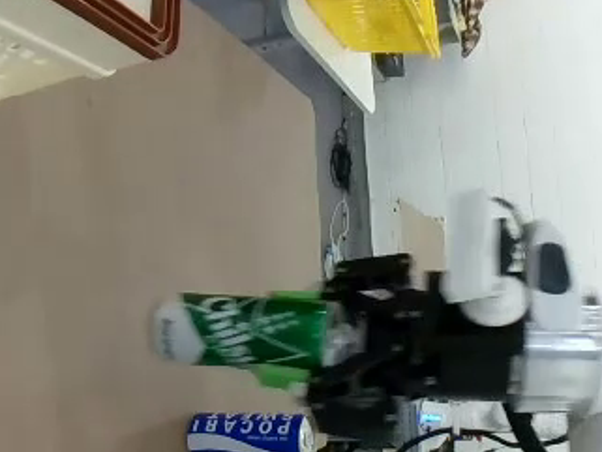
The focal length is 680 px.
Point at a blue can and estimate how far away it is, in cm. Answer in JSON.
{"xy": [278, 437], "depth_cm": 67.5}
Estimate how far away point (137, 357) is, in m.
0.631
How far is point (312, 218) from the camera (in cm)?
111.4
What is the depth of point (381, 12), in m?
1.179
